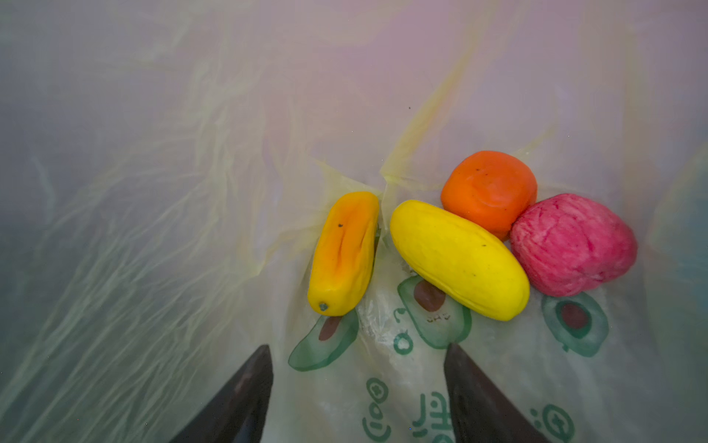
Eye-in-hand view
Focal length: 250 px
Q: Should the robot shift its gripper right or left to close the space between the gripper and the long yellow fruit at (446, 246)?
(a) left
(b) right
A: b
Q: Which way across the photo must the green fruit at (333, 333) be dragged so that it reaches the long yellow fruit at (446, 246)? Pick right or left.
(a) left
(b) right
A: b
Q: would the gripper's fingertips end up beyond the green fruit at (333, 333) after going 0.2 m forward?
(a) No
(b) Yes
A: b
